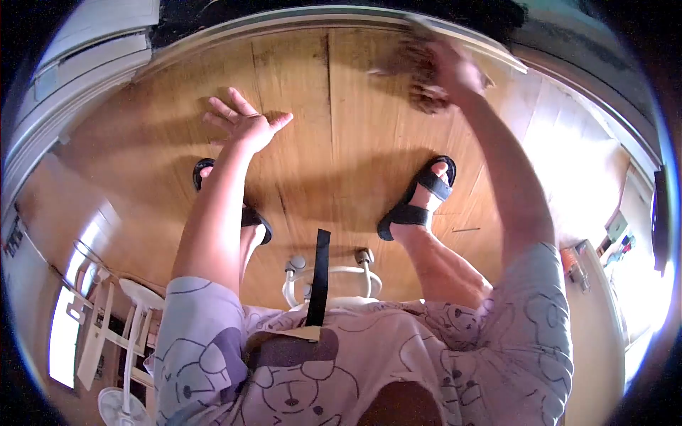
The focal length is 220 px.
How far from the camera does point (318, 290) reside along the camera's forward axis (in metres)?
0.406

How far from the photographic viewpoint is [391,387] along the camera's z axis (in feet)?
0.435

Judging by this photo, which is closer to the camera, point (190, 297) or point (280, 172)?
point (190, 297)

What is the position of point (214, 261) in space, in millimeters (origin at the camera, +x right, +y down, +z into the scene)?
(-138, 45, 221)

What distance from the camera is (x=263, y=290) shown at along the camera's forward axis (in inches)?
37.85

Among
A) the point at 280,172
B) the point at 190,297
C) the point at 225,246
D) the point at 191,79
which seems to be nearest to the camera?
the point at 190,297

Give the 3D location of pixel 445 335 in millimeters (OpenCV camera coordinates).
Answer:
(154, 159, 249)

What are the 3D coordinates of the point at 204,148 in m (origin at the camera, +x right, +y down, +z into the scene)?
(-0.273, -0.153, 0.378)

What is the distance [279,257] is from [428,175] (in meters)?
0.523

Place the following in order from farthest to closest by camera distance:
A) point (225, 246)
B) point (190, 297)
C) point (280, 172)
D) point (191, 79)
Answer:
1. point (280, 172)
2. point (191, 79)
3. point (225, 246)
4. point (190, 297)

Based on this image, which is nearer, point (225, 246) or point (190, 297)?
point (190, 297)

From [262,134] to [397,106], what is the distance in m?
0.250

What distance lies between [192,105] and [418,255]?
21.40 inches

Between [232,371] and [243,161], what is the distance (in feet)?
0.890

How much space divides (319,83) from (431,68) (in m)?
0.195

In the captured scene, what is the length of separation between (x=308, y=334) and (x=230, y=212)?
0.184m

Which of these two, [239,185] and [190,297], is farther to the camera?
[239,185]

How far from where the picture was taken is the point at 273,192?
49.6 cm

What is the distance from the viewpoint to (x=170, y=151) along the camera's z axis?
36.1cm

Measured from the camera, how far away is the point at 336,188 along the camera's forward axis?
505 mm

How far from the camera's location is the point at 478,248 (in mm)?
744

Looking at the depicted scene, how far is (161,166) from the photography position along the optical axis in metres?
0.373

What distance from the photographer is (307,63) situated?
291mm
